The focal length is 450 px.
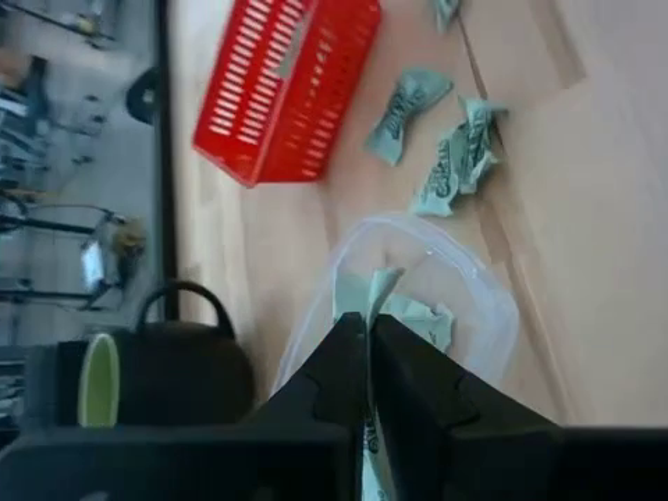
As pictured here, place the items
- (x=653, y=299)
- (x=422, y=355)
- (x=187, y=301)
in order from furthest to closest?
1. (x=187, y=301)
2. (x=653, y=299)
3. (x=422, y=355)

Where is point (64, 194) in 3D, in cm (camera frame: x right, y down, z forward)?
(-243.3, -50.9, 401.7)

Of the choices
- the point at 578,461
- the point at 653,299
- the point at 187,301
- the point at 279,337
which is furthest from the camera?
the point at 187,301

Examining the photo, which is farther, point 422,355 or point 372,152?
point 372,152

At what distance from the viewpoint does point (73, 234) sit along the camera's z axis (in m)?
3.576

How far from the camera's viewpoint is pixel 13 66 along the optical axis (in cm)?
396.8

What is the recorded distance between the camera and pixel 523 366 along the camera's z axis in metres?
0.201

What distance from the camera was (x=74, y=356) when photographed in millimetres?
2332

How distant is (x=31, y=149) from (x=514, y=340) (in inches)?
177.91

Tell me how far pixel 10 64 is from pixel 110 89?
1.166 m

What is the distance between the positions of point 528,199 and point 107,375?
0.307 m

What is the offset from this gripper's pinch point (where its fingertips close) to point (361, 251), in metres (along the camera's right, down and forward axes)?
(0.008, -0.020, 0.174)

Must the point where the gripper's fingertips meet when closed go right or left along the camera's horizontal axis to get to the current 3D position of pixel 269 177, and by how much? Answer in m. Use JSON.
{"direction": "left", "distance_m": 0.051}

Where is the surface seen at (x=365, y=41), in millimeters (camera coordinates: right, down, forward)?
(20, -136, 292)

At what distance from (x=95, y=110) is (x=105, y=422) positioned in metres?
4.320

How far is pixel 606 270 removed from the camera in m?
0.181

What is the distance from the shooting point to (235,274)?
39.3 centimetres

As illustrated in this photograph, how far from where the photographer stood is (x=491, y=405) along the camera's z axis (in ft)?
0.209

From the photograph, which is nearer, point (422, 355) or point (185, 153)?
point (422, 355)

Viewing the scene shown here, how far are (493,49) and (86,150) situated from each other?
14.841 ft

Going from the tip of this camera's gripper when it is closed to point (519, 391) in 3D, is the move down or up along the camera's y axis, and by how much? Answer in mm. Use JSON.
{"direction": "down", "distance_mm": 43}

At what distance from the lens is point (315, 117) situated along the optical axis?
29.3cm

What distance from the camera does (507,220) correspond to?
0.707 feet

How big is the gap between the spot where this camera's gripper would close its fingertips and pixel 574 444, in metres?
0.075

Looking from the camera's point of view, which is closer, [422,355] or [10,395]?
[422,355]

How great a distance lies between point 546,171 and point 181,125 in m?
0.423

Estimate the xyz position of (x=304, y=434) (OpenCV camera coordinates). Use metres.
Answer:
(-0.002, 0.014, 0.035)
